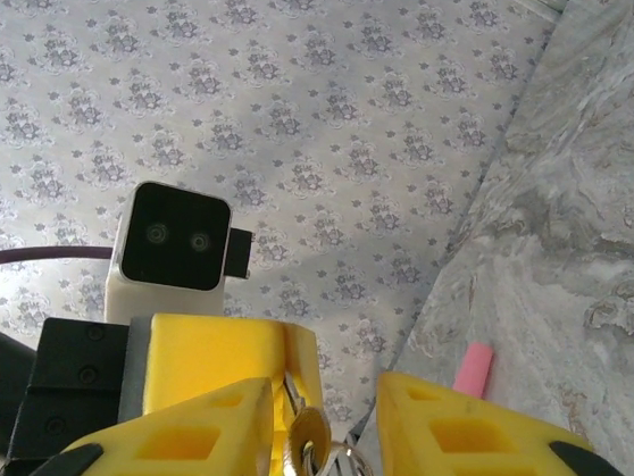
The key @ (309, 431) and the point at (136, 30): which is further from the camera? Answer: The point at (136, 30)
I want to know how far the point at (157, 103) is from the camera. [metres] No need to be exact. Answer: Approx. 0.63 m
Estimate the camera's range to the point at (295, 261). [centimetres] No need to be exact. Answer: Approx. 65 cm
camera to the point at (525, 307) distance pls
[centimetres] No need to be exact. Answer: Approx. 40 cm
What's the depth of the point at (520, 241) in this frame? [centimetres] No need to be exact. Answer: Approx. 45 cm
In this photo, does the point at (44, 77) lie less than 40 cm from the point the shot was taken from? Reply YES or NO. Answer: NO
